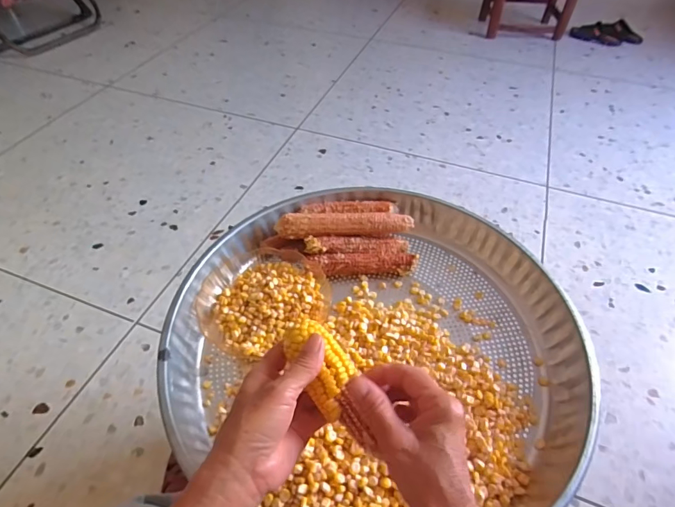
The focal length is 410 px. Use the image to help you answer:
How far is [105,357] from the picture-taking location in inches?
35.63

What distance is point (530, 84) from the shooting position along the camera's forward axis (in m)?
1.83

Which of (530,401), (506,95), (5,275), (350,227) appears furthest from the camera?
(506,95)

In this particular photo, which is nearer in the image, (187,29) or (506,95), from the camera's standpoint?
(506,95)

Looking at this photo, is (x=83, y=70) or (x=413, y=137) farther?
(x=83, y=70)

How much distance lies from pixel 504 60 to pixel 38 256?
2089 mm

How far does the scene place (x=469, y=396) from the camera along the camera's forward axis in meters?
0.48

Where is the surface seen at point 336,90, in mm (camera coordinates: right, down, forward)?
(-3, -699, 1749)

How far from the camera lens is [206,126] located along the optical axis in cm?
152.1

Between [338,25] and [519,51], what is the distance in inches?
37.81

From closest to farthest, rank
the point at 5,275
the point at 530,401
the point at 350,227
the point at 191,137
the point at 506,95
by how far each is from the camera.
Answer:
the point at 530,401 → the point at 350,227 → the point at 5,275 → the point at 191,137 → the point at 506,95

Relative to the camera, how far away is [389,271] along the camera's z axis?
60.6 centimetres

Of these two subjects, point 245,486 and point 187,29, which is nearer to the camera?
point 245,486

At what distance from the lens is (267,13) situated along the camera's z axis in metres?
2.28

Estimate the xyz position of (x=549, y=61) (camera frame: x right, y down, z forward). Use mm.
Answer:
(1045, -945, 2008)

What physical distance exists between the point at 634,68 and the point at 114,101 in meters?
2.38

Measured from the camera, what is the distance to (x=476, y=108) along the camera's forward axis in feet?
5.42

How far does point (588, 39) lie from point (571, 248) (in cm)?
166.5

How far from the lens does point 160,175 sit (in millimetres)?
1329

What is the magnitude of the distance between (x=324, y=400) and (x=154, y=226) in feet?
3.29

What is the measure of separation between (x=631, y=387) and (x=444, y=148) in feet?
3.01

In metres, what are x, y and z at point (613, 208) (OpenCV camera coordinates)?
(0.861, -0.141, 1.273)

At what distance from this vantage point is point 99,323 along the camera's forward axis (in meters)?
0.97
